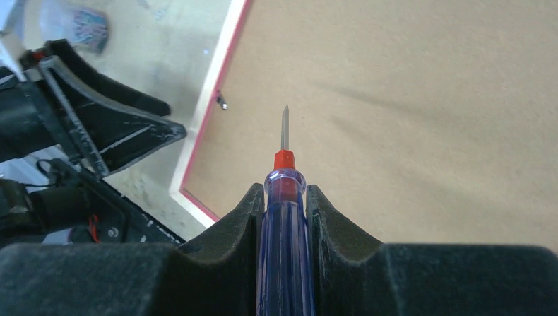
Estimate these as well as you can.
how far is it the surface at <285, 22> to the surface at <262, 306>
Tell me briefly. roughly 24.3 cm
Give the 3D distance separating the surface at <392, 158> and the surface at <507, 172>. Tell me briefly. It comes to 7.6 cm.
Depth order question: does the surface at <34, 295> come after the surface at <262, 306> going away from the camera? Nope.
Would you say the surface at <285, 22> lies more than 70 cm from where the camera is? Nope.
Estimate the camera's range to the surface at <392, 158>. Tell me briefly. Its depth is about 23.8 cm.
Depth to the surface at <168, 278>, please. Tell me briefly. I'd estimate 4.0 cm.
